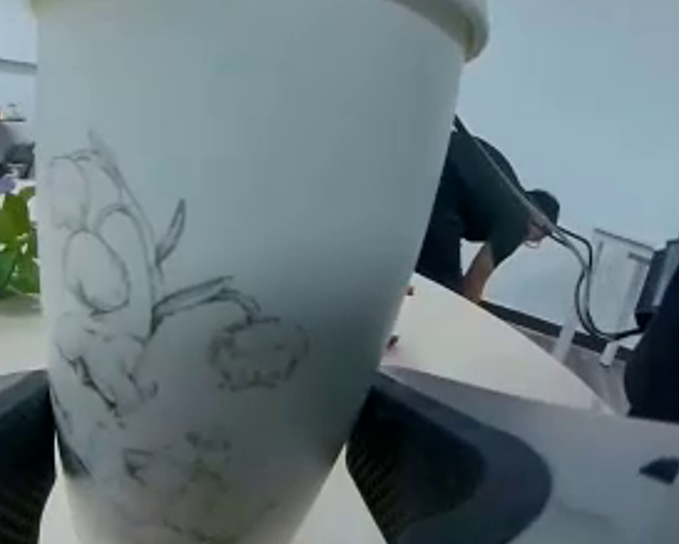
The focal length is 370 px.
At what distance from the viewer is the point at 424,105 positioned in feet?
0.208

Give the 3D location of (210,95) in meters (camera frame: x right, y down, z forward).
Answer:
(-0.021, -0.030, 0.057)

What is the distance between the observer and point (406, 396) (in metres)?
0.083

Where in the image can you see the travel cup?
[240,281]

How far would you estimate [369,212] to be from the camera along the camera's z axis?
0.066 meters

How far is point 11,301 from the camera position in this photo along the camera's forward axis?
21.5 centimetres

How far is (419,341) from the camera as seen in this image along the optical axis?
35.2 centimetres

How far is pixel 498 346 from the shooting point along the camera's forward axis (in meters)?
0.374

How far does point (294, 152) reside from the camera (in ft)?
0.213

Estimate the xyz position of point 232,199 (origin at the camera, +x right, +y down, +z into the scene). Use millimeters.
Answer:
(-18, -12, 63)

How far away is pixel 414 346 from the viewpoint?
34.2 cm
